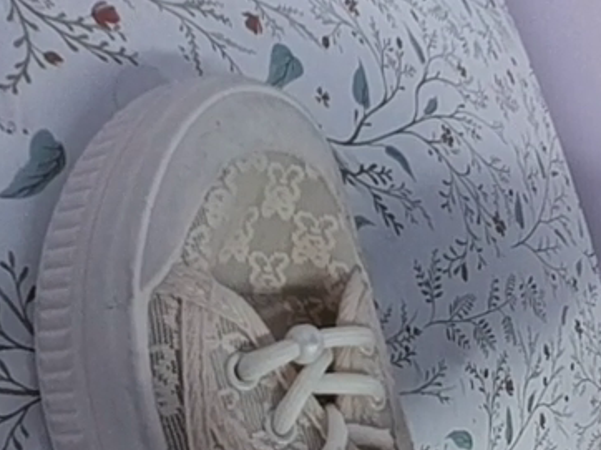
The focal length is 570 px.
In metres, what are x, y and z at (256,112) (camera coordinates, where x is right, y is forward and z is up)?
(-0.012, 0.149, 0.030)

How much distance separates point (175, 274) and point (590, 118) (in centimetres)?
61.6

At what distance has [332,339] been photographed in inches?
5.50

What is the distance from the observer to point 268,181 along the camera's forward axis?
0.152 m

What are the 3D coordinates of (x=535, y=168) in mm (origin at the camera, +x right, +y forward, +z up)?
(213, 485, 54)

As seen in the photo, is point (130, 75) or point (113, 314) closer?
point (113, 314)

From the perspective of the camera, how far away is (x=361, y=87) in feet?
0.969

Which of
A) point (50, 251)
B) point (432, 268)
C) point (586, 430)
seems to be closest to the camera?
point (50, 251)

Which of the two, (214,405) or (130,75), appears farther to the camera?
(130,75)

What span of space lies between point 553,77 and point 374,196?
18.46 inches

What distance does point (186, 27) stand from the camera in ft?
0.701

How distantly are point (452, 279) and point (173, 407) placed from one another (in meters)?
0.224

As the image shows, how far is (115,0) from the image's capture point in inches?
7.50

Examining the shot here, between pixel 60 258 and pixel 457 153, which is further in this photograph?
pixel 457 153

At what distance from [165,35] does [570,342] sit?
0.397 meters

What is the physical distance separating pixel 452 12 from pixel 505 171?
14.6 cm

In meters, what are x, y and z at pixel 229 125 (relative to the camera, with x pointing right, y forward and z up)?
(-0.018, 0.142, 0.025)

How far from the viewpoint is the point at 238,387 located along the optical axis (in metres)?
0.122

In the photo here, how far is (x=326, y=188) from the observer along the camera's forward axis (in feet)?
0.544

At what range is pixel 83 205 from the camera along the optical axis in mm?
133

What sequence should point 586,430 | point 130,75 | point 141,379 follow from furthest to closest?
point 586,430 > point 130,75 > point 141,379

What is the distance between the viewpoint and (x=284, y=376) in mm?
130

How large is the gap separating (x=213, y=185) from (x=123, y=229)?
24mm
